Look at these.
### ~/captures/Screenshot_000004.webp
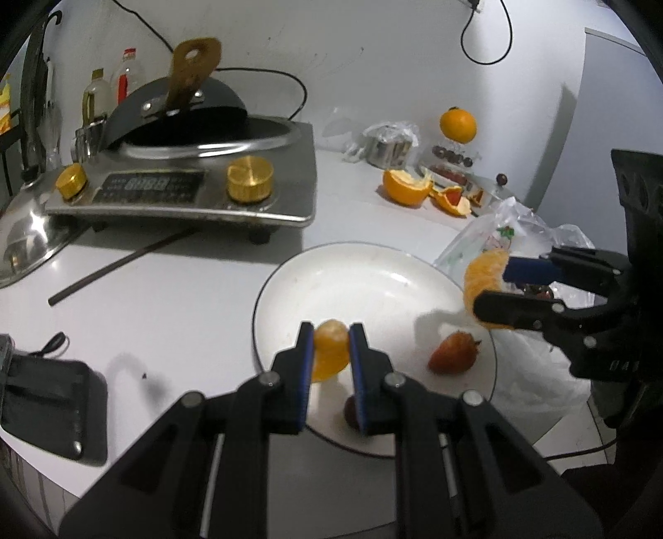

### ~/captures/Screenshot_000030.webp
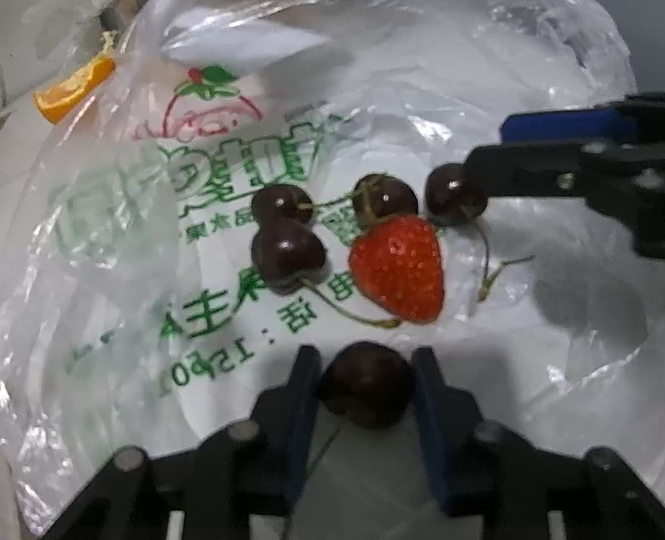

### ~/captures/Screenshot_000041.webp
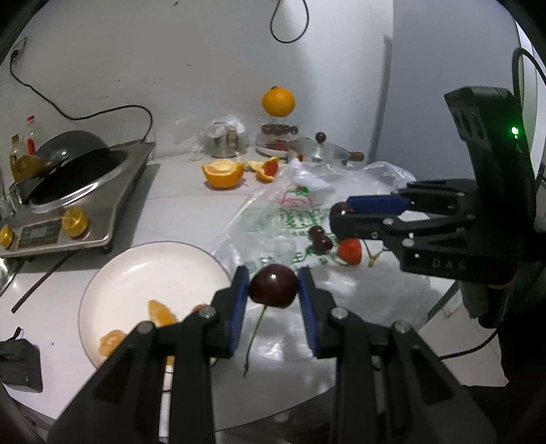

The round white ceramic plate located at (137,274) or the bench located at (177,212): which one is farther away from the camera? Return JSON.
{"result": "bench"}
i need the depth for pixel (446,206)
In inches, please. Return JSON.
{"result_in": 5.2}
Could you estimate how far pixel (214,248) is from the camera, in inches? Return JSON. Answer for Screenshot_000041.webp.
{"result_in": 10.2}
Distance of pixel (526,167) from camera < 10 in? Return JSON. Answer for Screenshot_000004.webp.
{"result": false}
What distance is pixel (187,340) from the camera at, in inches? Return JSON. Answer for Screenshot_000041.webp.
{"result_in": 2.4}
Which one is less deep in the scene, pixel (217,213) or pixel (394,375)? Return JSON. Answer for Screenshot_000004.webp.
{"result": "pixel (394,375)"}
